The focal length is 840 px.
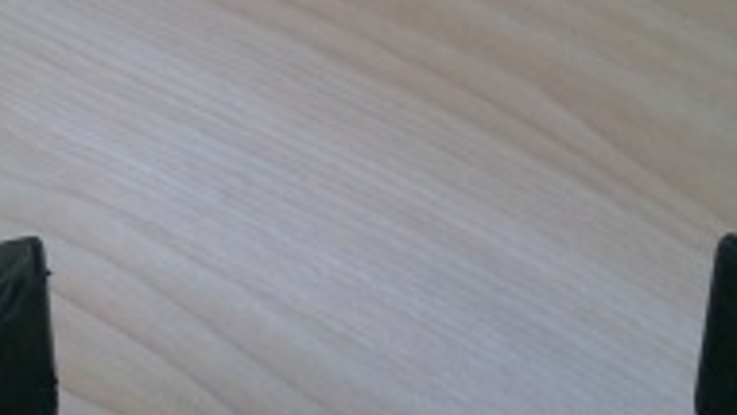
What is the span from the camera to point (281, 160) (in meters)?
0.227

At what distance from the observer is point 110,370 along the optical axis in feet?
0.635

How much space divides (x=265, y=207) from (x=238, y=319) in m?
0.032

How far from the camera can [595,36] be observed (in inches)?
10.13

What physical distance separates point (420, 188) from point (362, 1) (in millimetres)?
67

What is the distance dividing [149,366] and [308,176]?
65 millimetres

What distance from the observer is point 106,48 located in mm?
242

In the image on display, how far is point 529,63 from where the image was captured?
250mm

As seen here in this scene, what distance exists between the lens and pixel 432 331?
0.674ft

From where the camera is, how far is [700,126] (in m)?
0.243

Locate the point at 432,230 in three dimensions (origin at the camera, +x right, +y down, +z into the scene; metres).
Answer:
(0.016, 0.006, 0.220)

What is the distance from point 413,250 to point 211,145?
6.2 cm

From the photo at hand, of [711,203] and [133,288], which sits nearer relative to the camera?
[133,288]

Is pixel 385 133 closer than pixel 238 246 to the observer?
No

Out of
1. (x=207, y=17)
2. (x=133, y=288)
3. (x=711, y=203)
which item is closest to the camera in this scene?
(x=133, y=288)

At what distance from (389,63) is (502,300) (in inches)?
3.08

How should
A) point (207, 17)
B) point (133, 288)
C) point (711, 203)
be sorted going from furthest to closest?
point (207, 17) > point (711, 203) > point (133, 288)

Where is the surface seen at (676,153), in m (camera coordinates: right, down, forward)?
(0.084, -0.015, 0.238)

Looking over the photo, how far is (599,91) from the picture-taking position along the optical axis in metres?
0.247

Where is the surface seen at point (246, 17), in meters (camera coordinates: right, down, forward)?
(-0.037, -0.057, 0.251)

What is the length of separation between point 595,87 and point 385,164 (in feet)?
0.220

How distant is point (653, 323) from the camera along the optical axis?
21.2 cm

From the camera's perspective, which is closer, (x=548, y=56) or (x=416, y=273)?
(x=416, y=273)
